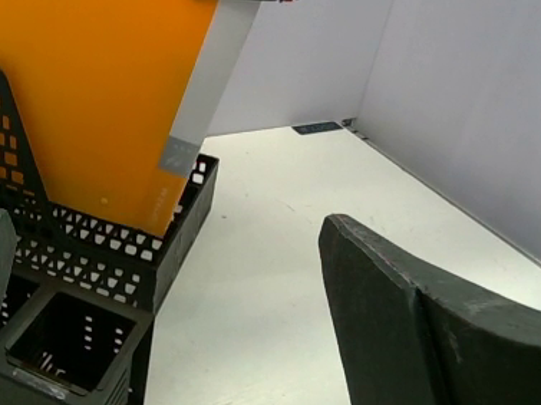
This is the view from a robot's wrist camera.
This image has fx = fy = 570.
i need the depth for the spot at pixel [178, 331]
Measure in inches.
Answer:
about 25.0 in
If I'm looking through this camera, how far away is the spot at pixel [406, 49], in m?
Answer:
about 1.089 m
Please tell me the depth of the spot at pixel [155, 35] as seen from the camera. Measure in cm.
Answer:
about 48.9 cm
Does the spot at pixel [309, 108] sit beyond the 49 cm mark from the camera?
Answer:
yes
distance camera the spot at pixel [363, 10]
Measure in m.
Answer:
about 1.064 m
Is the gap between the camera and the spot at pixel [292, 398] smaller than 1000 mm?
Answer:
yes
